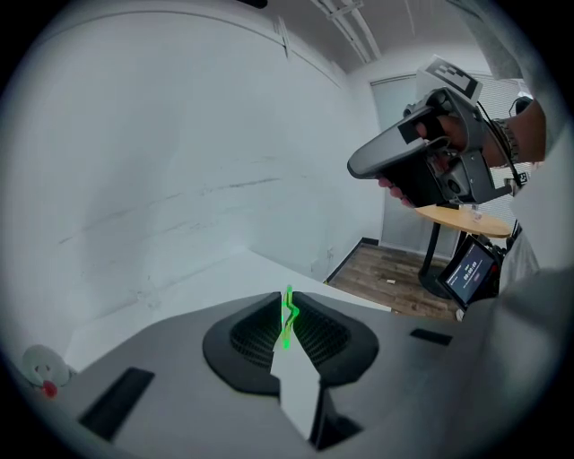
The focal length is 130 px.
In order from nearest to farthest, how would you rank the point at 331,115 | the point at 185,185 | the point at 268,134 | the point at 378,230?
the point at 185,185, the point at 268,134, the point at 331,115, the point at 378,230

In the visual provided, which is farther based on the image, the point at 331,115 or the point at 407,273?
the point at 407,273

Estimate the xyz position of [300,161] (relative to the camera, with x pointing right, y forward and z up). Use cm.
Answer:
(8.5, 78.5, 41.3)

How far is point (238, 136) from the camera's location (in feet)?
1.662

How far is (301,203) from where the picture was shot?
855mm

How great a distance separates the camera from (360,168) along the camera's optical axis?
139mm

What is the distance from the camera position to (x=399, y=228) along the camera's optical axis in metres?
1.555

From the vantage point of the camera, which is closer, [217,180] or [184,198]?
[184,198]

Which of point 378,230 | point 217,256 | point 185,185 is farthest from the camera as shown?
point 378,230

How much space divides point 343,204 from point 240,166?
106.2cm

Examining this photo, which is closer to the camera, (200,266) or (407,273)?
(200,266)

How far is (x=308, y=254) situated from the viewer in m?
0.989

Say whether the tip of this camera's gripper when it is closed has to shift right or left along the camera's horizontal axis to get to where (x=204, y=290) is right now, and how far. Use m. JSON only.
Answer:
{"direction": "left", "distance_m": 0.280}

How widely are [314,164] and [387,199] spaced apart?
1339mm

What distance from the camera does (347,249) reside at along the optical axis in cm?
154.5

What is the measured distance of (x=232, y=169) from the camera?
0.523 m

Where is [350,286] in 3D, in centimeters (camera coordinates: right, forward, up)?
(65.4, 124.6, -59.5)

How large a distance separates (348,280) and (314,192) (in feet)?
3.348

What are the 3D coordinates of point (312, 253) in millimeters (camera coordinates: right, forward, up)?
(205, 1030, -194)

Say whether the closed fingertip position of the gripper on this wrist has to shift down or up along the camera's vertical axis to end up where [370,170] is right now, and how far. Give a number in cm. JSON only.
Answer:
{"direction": "up", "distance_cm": 11.9}

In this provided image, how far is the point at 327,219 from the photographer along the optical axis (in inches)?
43.73

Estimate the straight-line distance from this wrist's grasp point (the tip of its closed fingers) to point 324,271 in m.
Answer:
1.225

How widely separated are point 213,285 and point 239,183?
421mm

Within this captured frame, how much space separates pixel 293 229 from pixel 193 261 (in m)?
0.572

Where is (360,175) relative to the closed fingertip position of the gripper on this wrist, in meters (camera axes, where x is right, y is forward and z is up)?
(0.082, 0.036, 0.118)

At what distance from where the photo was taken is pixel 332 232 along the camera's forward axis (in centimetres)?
120.2

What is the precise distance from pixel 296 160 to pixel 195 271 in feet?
2.541
